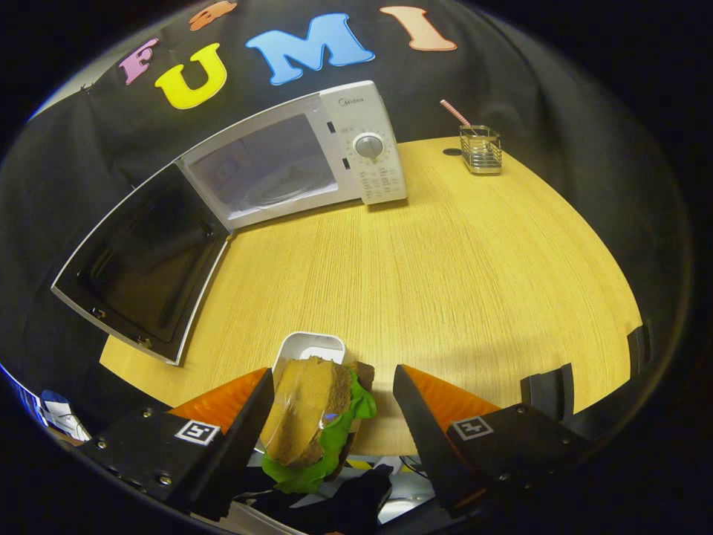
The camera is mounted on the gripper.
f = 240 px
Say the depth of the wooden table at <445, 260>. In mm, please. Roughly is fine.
316 mm.

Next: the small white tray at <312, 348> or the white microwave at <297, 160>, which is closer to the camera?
The small white tray.

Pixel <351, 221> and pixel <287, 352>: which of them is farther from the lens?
Pixel <351, 221>.

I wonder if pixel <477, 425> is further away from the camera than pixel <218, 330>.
No.

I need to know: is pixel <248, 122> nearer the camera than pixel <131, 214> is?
No.

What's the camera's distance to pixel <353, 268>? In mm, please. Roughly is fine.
351 mm.

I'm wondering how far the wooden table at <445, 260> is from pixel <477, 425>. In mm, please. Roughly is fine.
274 mm.

